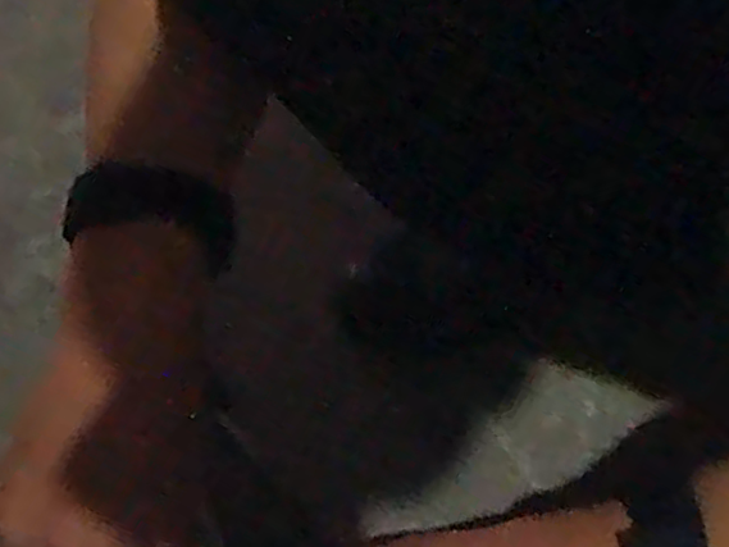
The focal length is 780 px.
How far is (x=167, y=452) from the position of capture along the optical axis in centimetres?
33.8

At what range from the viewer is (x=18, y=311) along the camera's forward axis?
0.53m

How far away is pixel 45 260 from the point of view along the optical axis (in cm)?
55.7

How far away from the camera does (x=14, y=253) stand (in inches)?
22.32

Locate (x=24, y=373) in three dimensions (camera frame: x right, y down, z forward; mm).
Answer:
(-215, 64, 497)

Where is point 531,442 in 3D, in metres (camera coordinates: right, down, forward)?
(0.101, 0.103, 0.468)

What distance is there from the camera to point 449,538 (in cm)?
28.1

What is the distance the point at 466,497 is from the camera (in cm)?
44.2

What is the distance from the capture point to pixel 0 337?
51.3cm

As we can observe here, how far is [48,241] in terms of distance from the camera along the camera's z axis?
1.876 feet

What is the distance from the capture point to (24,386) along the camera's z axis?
488 mm

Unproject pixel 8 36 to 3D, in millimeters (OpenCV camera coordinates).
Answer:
(-344, -228, 764)
